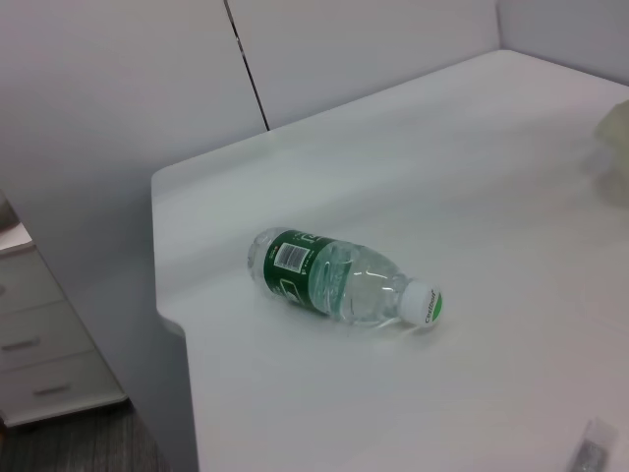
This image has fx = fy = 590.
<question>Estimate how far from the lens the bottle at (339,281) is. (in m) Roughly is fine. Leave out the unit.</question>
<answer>0.45</answer>
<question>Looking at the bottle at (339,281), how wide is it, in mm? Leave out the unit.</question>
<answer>62</answer>
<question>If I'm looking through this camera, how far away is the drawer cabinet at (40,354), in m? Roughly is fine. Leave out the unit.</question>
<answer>1.47</answer>
